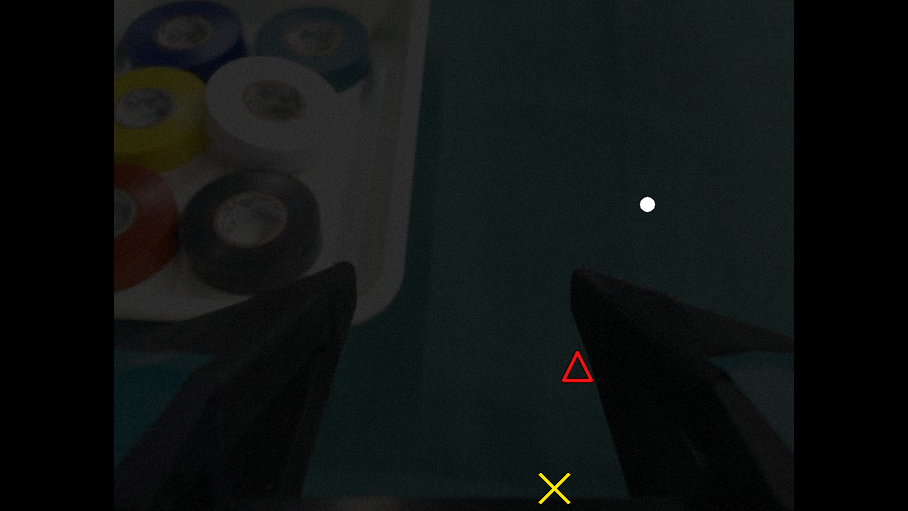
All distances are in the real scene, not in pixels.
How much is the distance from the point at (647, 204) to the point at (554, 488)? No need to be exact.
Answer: Approximately 0.18 meters
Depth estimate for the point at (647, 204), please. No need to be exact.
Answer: Approximately 0.42 meters
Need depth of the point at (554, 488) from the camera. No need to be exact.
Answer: Approximately 0.31 meters
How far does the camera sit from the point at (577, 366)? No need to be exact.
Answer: Approximately 0.35 meters
